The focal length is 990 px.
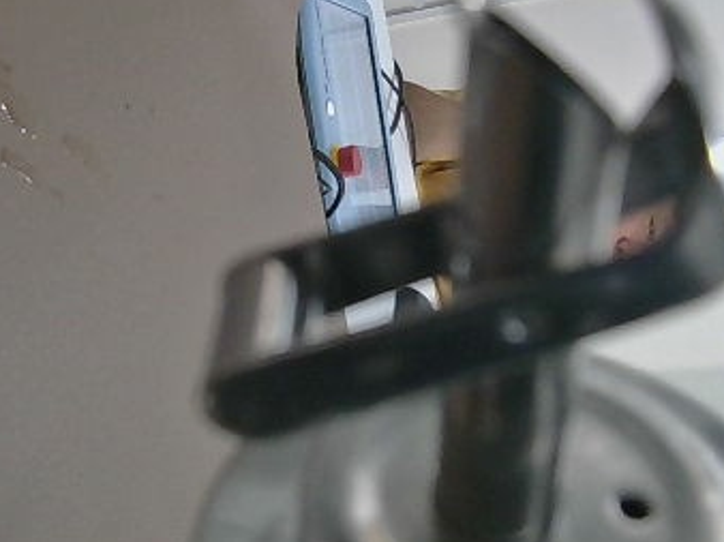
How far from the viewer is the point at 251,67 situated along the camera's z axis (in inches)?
21.25

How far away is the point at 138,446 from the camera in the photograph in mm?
389

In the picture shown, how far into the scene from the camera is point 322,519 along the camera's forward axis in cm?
14.7

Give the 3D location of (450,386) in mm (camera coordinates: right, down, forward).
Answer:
(11, 15, 128)

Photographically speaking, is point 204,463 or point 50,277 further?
point 204,463

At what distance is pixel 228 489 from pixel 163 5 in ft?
1.082

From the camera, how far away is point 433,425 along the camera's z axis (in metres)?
0.153

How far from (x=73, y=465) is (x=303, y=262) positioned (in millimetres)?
221

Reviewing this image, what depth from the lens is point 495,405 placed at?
133mm

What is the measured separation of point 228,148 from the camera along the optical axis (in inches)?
19.73

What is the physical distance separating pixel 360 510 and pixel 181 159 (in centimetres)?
32.5

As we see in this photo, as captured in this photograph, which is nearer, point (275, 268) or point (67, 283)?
point (275, 268)

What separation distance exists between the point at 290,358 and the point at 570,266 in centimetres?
3.9

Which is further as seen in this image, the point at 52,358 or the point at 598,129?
the point at 52,358

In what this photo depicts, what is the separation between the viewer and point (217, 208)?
480 mm

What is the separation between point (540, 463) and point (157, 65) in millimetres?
341

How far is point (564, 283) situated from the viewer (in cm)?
12.2

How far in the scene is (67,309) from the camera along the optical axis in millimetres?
353

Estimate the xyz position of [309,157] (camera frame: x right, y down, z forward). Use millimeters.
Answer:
(-33, -71, 615)

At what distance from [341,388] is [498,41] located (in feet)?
0.159

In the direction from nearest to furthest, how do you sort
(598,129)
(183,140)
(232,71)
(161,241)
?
(598,129) < (161,241) < (183,140) < (232,71)

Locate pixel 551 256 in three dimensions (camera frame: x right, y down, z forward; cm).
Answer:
(2.4, -0.2, 12.4)

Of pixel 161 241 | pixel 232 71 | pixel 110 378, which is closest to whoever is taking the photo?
pixel 110 378
